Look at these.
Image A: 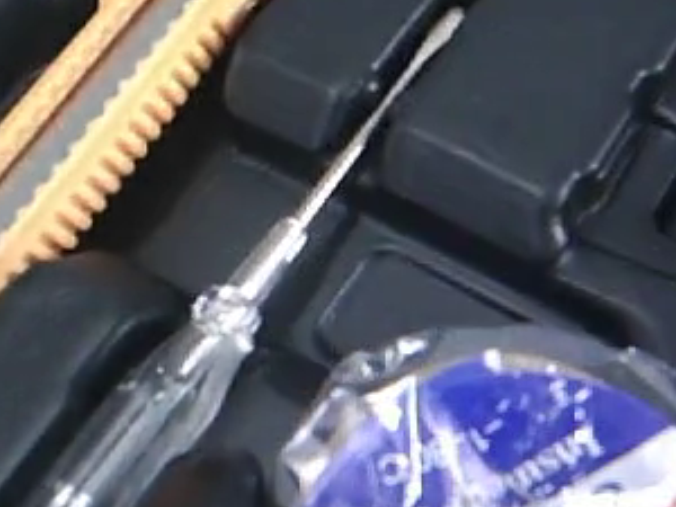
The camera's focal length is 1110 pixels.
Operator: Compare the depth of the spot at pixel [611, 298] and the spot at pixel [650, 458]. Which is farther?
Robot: The spot at pixel [611, 298]
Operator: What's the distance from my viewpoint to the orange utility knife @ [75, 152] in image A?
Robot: 19.4 centimetres
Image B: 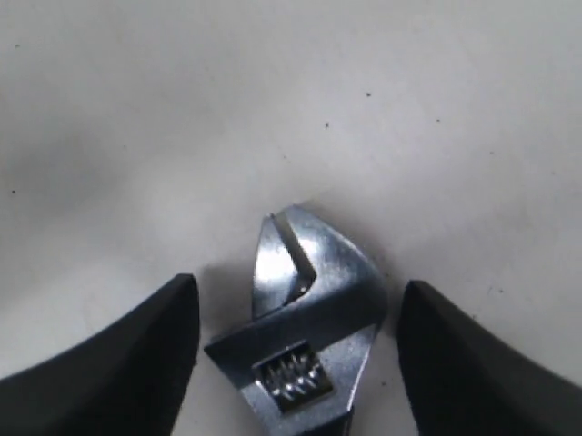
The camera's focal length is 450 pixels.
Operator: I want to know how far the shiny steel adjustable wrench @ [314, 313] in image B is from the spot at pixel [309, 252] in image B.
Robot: 1.6 centimetres
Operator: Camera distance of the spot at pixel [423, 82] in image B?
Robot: 11.6 centimetres
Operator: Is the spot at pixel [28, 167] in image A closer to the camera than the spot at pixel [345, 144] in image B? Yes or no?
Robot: No
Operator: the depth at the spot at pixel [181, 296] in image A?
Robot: 18.1 centimetres
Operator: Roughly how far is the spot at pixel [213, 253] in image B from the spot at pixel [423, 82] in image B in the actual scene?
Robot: 7.2 centimetres
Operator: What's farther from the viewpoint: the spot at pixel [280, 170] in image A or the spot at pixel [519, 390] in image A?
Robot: The spot at pixel [280, 170] in image A
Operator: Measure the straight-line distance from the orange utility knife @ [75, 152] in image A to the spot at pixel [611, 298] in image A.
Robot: 9.3 centimetres
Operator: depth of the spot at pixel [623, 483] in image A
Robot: 10.6 centimetres
